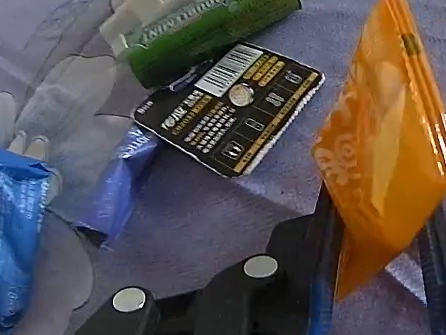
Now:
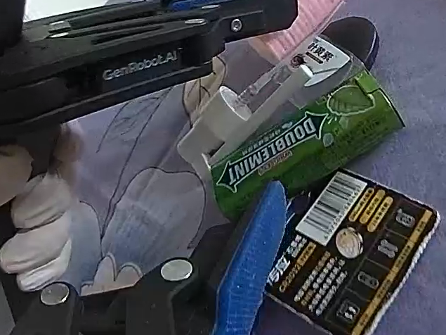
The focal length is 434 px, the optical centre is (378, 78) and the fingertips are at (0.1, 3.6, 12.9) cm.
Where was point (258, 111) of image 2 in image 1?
out of view
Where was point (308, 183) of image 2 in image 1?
[212, 47]
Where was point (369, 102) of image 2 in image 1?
out of view
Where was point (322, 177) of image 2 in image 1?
[224, 45]
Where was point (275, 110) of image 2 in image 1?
out of view
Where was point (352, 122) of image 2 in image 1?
out of view
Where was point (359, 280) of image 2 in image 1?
[246, 124]
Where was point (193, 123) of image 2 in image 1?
[117, 10]
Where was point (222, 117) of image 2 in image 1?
[144, 0]
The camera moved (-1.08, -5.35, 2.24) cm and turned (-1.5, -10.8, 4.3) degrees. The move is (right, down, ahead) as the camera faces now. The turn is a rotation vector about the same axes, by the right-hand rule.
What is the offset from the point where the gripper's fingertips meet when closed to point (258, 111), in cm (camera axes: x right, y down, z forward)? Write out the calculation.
In image 1: out of view, so can't triangulate
Depth by eye ≈ 18.4 cm
Right of the camera = (x − centre x) × depth ÷ focal length = (258 − 378) × 18.4 ÷ 434 = -5.1 cm
Down from the camera = (y − centre y) × depth ÷ focal length = (111 − 78) × 18.4 ÷ 434 = 1.4 cm
Offset = (right, down, depth) − fingertips = (-5.1, 1.4, 18.4) − (0.1, 3.6, 12.9) = (-5.2, -2.2, 5.5) cm
Between the fingers? no
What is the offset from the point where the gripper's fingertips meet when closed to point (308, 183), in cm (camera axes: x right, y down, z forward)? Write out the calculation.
In image 1: (212, 47)
Lens distortion: large, but it mostly cancels out here
Without the rotation = (212, 47) rotated by (1.5, 10.8, -4.3) degrees = (298, 46)
Shift in y = 46 − 183 = -137 px
Pixels from centre = 46 − 78 = -32 px
Depth = (focal length × move down − pixels from centre × move ahead) ÷ shift = (434 × (-5.35) − (-32) × 2.24) ÷ (-137) = (-2321.9 − (-71.68)) ÷ (-137) = -2250.22 ÷ (-137) = 16.4 cm
Right of the camera = (x − centre x) × depth ÷ focal length = (308 − 378) × 16.4 ÷ 434 = -2.6 cm
Down from the camera = (y − centre y) × depth ÷ focal length = (183 − 78) × 16.4 ÷ 434 = 4.0 cm
Offset = (right, down, depth) − fingertips = (-2.6, 4.0, 16.4) − (0.1, 3.6, 12.9) = (-2.7, 0.4, 3.5) cm
Between the fingers? no
